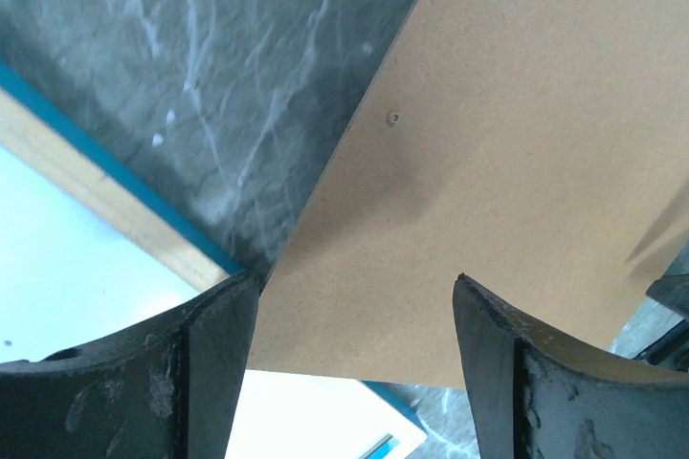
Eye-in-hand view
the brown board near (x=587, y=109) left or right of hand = Right.
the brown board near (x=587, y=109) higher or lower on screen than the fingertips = Higher.
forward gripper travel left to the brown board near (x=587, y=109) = 10.8 cm.
